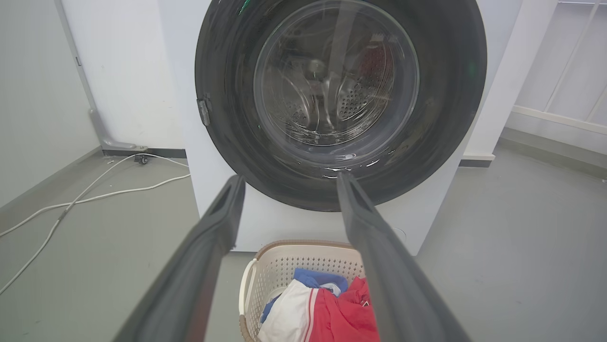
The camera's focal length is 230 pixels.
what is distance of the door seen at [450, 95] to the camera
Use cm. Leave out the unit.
39.1

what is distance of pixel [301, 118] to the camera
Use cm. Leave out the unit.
51.3

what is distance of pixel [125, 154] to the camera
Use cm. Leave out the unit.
113.9

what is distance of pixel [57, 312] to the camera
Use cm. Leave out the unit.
51.4

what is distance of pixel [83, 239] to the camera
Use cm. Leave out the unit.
70.8

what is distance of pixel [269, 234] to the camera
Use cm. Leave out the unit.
61.8

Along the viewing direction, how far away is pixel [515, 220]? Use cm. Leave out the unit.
85.6

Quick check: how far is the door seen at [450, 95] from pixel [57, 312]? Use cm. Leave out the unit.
97.0

